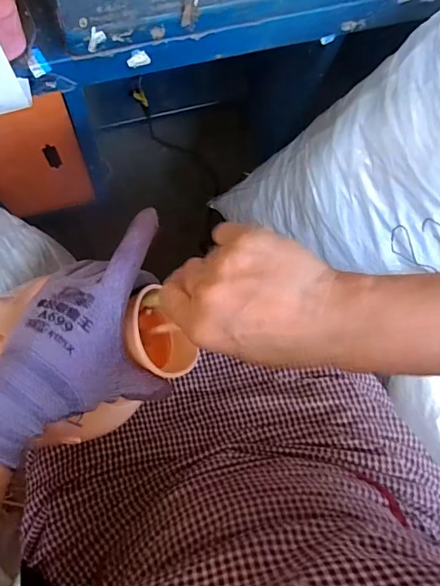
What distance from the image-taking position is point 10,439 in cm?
25.3

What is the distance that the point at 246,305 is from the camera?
0.261 meters

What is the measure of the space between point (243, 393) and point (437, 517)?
8.12 inches

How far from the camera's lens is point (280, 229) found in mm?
740

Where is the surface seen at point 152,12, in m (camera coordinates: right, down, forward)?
(-0.067, -0.273, 0.433)

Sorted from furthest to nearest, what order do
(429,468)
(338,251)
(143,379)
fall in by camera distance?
(338,251)
(429,468)
(143,379)

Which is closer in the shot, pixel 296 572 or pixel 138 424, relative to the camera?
pixel 296 572

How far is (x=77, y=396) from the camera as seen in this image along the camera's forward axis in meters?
0.277

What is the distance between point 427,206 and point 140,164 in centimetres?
61.7

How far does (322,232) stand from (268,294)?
44.1 centimetres

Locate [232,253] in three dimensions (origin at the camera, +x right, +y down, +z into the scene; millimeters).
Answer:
(6, -23, 264)

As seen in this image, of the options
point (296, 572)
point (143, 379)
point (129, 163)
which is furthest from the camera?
point (129, 163)

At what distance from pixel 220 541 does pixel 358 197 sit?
0.432 metres

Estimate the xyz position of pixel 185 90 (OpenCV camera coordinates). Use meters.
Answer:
(-0.066, -0.379, 0.843)

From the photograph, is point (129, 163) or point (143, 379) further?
point (129, 163)

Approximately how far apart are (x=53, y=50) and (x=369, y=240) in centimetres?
44.6

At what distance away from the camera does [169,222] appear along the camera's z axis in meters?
1.087

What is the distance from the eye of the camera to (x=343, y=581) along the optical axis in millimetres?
254

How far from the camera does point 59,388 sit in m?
0.269

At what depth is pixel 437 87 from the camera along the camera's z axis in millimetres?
479

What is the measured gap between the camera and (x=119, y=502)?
43.9 cm

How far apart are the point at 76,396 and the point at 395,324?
186 mm
